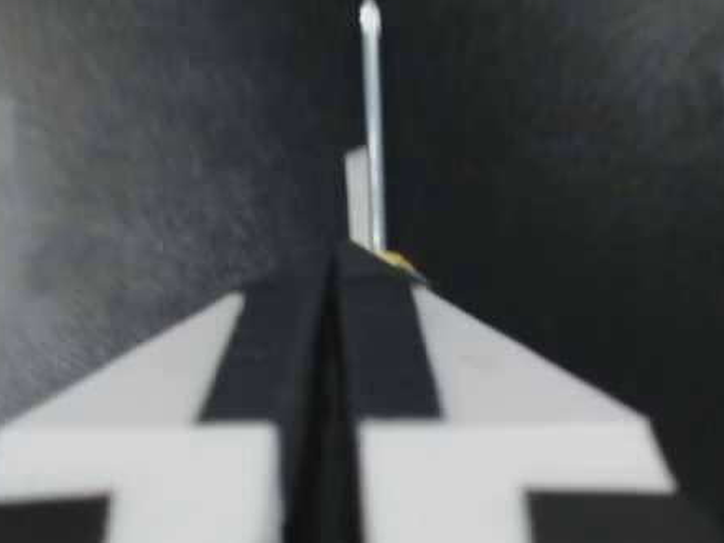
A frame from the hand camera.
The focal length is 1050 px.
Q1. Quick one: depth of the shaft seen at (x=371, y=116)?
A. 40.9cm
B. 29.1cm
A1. B. 29.1cm

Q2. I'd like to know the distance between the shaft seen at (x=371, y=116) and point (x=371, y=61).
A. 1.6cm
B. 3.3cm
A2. A. 1.6cm

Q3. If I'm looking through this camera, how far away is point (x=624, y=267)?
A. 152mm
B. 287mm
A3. B. 287mm

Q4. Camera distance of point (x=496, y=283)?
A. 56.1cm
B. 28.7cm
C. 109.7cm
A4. B. 28.7cm

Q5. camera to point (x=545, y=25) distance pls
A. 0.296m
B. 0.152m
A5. A. 0.296m

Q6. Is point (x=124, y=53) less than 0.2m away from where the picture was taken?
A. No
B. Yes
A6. A. No

